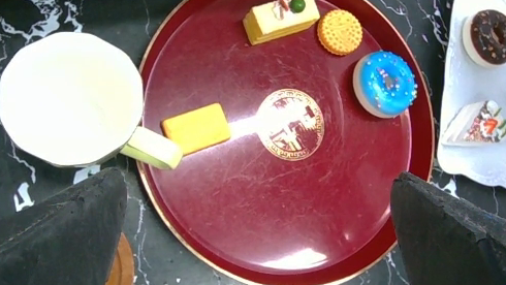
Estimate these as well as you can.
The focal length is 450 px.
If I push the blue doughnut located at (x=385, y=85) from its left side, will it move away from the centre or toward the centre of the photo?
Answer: away from the centre
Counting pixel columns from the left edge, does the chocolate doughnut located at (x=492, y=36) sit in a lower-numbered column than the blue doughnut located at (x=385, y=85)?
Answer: no
